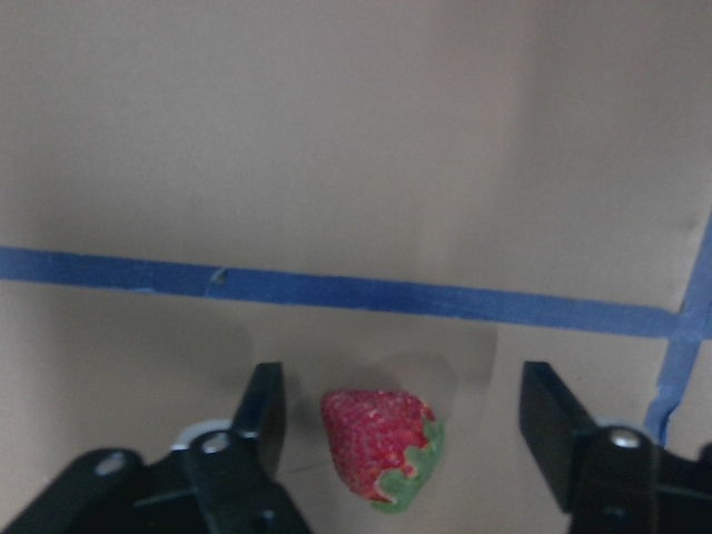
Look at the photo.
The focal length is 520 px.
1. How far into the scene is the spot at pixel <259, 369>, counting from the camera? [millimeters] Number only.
146
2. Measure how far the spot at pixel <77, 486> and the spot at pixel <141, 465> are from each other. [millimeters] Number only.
11
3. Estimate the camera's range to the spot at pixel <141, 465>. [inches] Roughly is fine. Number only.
4
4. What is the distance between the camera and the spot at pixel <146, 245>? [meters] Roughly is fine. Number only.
0.14
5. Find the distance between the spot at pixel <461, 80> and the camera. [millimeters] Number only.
130
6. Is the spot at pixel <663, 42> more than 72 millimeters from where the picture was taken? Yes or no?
yes
